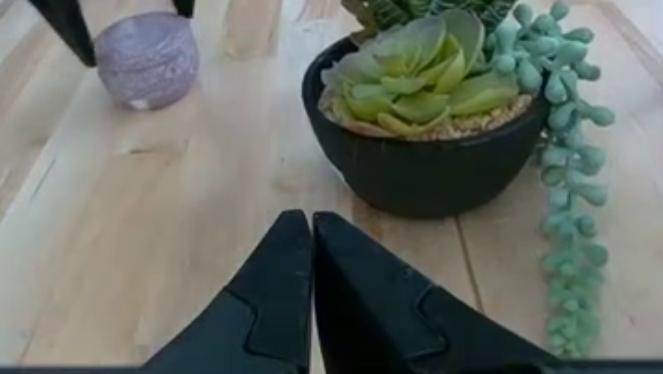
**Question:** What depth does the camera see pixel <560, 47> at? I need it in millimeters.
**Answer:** Maybe 230 mm.

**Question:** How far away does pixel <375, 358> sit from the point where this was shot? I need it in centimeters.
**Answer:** Estimated at 7 cm.

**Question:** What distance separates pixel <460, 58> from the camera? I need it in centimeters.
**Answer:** It's roughly 22 cm from the lens.

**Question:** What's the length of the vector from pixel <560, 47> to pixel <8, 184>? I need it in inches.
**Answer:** I get 11 in.

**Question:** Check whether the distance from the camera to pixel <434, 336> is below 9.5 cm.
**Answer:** yep

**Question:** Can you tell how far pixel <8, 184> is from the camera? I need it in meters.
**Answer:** Around 0.31 m.

